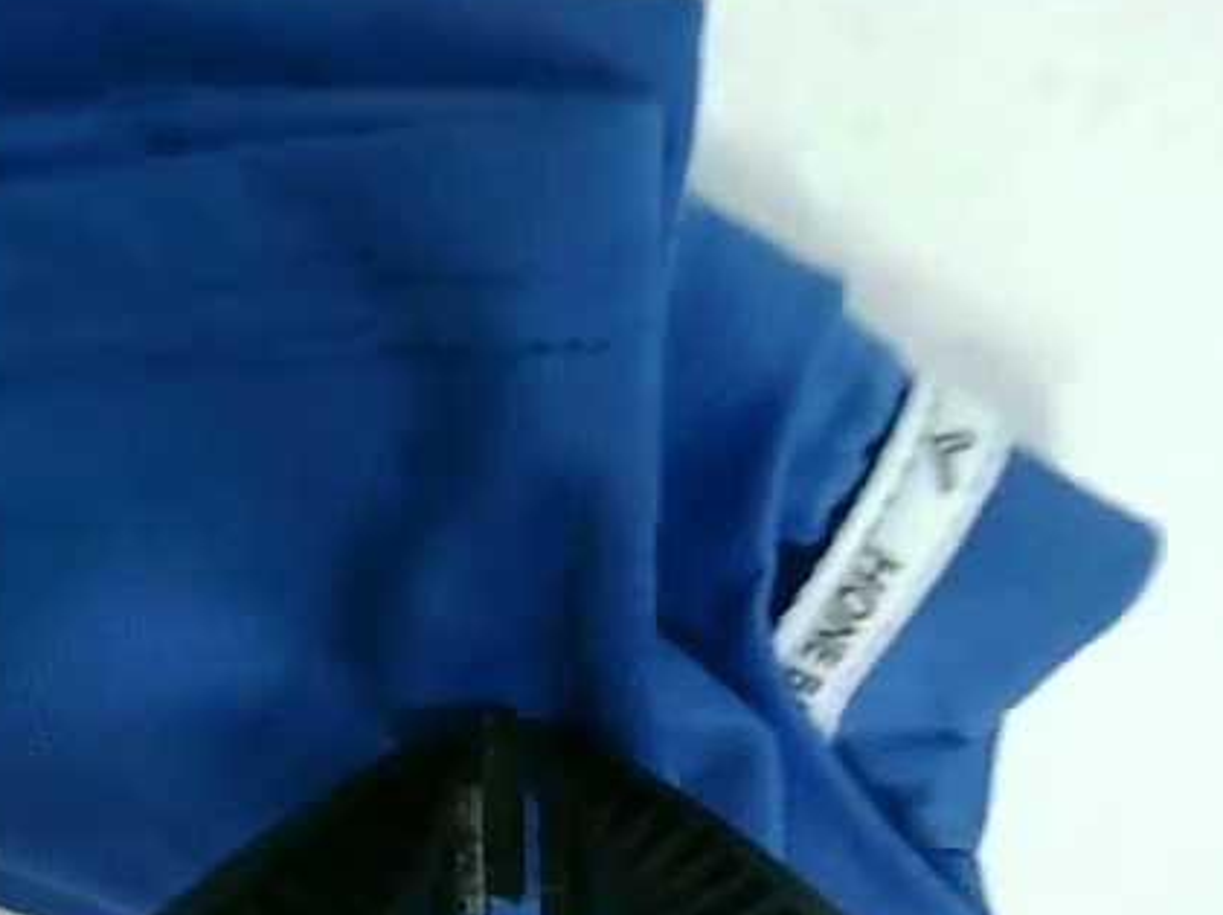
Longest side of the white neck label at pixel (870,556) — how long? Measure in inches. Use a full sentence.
The longest measurement of the white neck label at pixel (870,556) is around 1.3 inches.
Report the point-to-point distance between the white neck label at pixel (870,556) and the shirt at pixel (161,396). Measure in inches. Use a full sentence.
The shirt at pixel (161,396) lies at a distance from the white neck label at pixel (870,556) of about 2.8 inches.
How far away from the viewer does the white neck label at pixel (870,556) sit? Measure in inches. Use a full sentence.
The white neck label at pixel (870,556) lies at roughly 5.0 inches from the camera.
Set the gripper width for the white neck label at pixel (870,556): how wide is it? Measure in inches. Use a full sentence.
To fit around the white neck label at pixel (870,556), the fingers should spread 0.4 inches.
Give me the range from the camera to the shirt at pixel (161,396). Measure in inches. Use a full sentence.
Relative to the camera, the shirt at pixel (161,396) sits at a depth of 5.0 inches.
